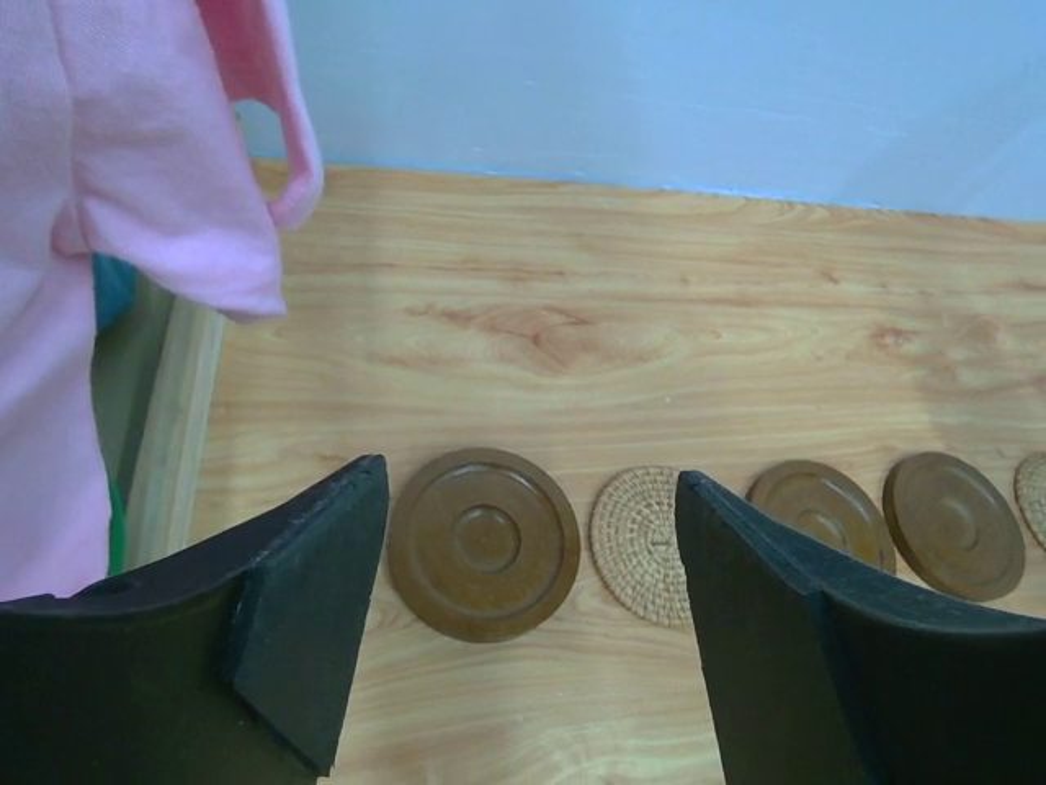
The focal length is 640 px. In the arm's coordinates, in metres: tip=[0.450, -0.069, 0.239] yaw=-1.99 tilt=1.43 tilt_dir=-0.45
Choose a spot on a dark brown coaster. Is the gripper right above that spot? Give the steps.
Dark brown coaster: at (486, 545)
Going straight down, the gripper lands at: (428, 649)
Error right in the image ≈ 0.025 m
Error up in the image ≈ 0.056 m
Image right, in the arm's axes = (cos(yaw), sin(yaw)) = (cos(-1.99), sin(-1.99)) = (-0.407, -0.913)
Image up, in the arm's axes = (-sin(yaw), cos(yaw)) = (0.913, -0.407)
Move = error right × image right + error up × image up = 0.025 × (-0.407, -0.913) + 0.056 × (0.913, -0.407) = (0.041, -0.046) m
Goal = tip + move = (0.450, -0.069) + (0.041, -0.046) = (0.491, -0.115) m
Length of the move = √(0.041² + (-0.046)²) = 0.062 m
Lined up (within 0.02 m)? 0.062 ≥ 0.02, so no
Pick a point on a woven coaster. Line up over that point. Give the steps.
Woven coaster: at (641, 545)
Going straight down, the gripper lands at: (428, 649)
Error right in the image ≈ 0.120 m
Error up in the image ≈ 0.067 m
Image right, in the arm's axes = (cos(yaw), sin(yaw)) = (cos(-1.99), sin(-1.99)) = (-0.407, -0.913)
Image up, in the arm's axes = (-sin(yaw), cos(yaw)) = (0.913, -0.407)
Move = error right × image right + error up × image up = 0.120 × (-0.407, -0.913) + 0.067 × (0.913, -0.407) = (0.012, -0.137) m
Goal = tip + move = (0.450, -0.069) + (0.012, -0.137) = (0.462, -0.206) m
Length of the move = √(0.012² + (-0.137)²) = 0.138 m
Lined up before moving (within 0.02 m)? 0.138 ≥ 0.02, so no
